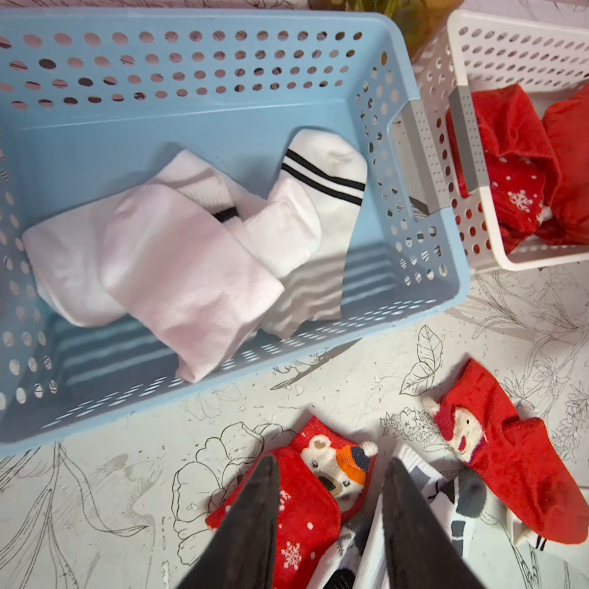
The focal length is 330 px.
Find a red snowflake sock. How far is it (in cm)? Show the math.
Position in the image: (501, 444)
Endpoints: (451, 390), (588, 527)
Size in pixels = √((588 − 451)² + (527 − 390)²) = 194 px
Actual size ≈ 19.2 cm
Distance from the camera = focal length × actual size ÷ size in pixels = 330 × 19.2 ÷ 194 = 32.7 cm
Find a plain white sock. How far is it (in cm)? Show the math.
Position in the image: (180, 273)
Endpoints: (114, 214), (241, 342)
Size in pixels = √((241 − 114)² + (342 − 214)²) = 180 px
Actual size ≈ 12.6 cm
Distance from the camera = focal length × actual size ÷ size in pixels = 330 × 12.6 ÷ 180 = 23.1 cm
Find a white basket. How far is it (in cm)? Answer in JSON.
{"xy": [491, 52], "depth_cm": 32.0}
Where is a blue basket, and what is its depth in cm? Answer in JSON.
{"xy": [59, 103], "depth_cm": 23.0}
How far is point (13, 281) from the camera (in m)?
0.198
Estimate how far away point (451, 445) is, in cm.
30.0
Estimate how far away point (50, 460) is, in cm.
22.1
